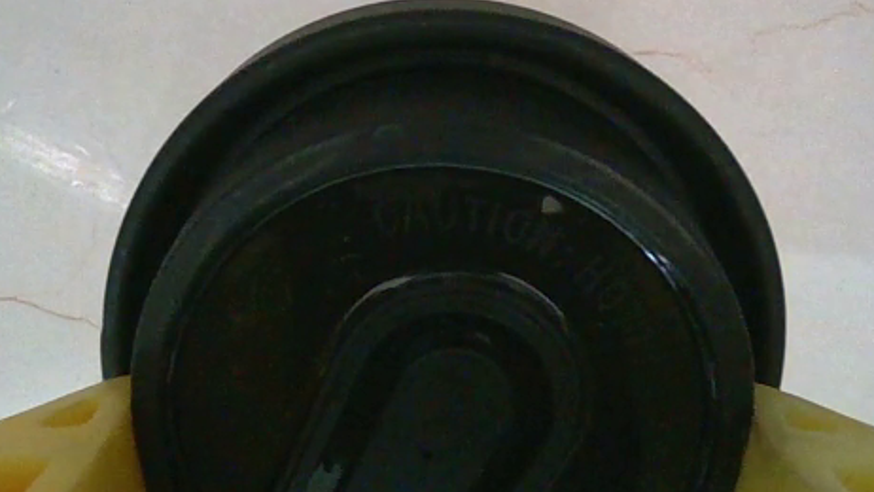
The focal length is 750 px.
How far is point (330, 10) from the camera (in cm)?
21.2
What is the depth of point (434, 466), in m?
0.081
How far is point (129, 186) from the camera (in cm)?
22.4
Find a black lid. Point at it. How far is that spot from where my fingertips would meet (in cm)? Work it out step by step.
Where the fingertips would meet: at (440, 424), depth ≈ 9.4 cm
Black lid: at (443, 277), depth ≈ 7.7 cm
Ahead = object depth - fingertip depth = 7.7 - 9.4 = -1.7 cm
Right of the fingertips ≈ 0.0 cm
Down from the fingertips ≈ -2.1 cm
Total distance = √(ahead² + right² + down²) = √((-1.7)² + 0.0² + (-2.1)²) = 2.7 cm
